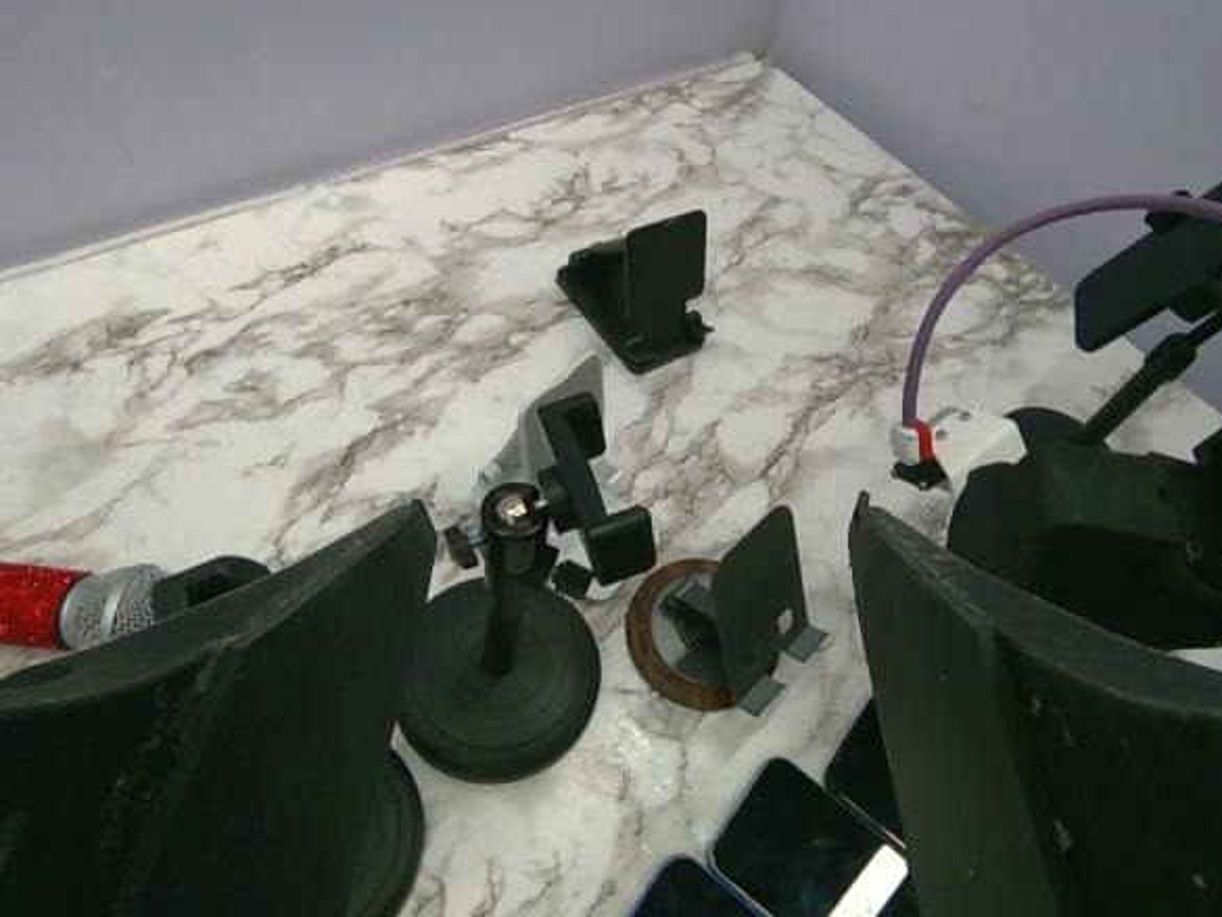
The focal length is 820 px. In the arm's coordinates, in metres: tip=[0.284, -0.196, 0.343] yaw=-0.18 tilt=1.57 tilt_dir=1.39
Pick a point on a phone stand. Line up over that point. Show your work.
Phone stand: at (633, 285)
Spot straight below the gripper: (530, 883)
Offset right in the picture ≈ 0.026 m
Offset up in the picture ≈ 0.350 m
Picture right, in the arm's axes = (cos(yaw), sin(yaw)) = (cos(-0.18), sin(-0.18)) = (0.984, -0.179)
Picture up, in the arm's axes = (-sin(yaw), cos(yaw)) = (0.179, 0.984)
Move = offset right × picture right + offset up × picture up = 0.026 × (0.984, -0.179) + 0.350 × (0.179, 0.984) = (0.088, 0.340) m
New position = tip + move = (0.284, -0.196) + (0.088, 0.340) = (0.372, 0.144) m
Length of the move = √(0.088² + 0.340²) = 0.351 m
Already lined up (within 0.02 m)? 0.351 ≥ 0.02, so no
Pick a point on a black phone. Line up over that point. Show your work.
Black phone: at (690, 880)
Spot straight below the gripper: (530, 883)
Offset right in the picture ≈ 0.077 m
Offset up in the picture ≈ 0.003 m
Picture right, in the arm's axes = (cos(yaw), sin(yaw)) = (cos(-0.18), sin(-0.18)) = (0.984, -0.179)
Picture up, in the arm's axes = (-sin(yaw), cos(yaw)) = (0.179, 0.984)
Move = offset right × picture right + offset up × picture up = 0.077 × (0.984, -0.179) + 0.003 × (0.179, 0.984) = (0.076, -0.011) m
New position = tip + move = (0.284, -0.196) + (0.076, -0.011) = (0.360, -0.207) m
Length of the move = √(0.076² + (-0.011)²) = 0.077 m
Already lined up (within 0.02 m)? 0.077 ≥ 0.02, so no
